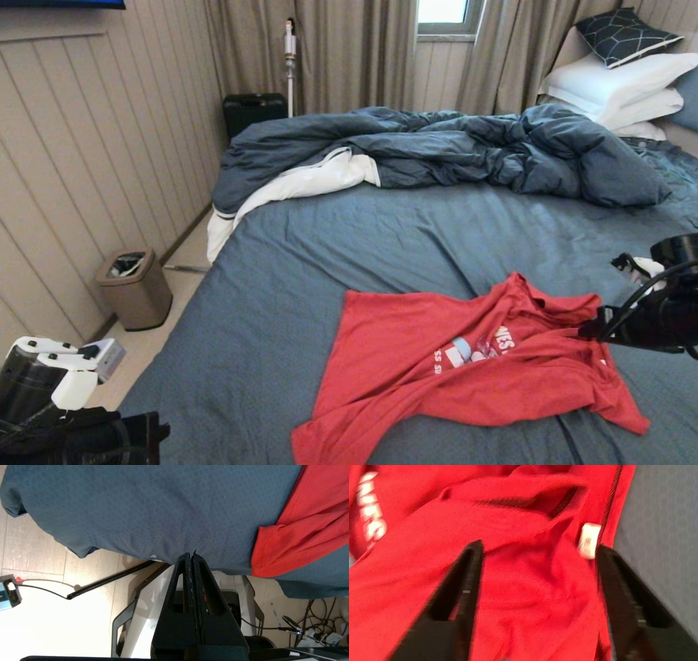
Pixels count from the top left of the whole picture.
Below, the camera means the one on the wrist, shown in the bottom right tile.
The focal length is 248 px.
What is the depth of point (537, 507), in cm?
18.9
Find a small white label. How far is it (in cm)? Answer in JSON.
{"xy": [589, 539], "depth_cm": 19.4}
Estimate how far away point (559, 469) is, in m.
0.18
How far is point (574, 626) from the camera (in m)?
0.20
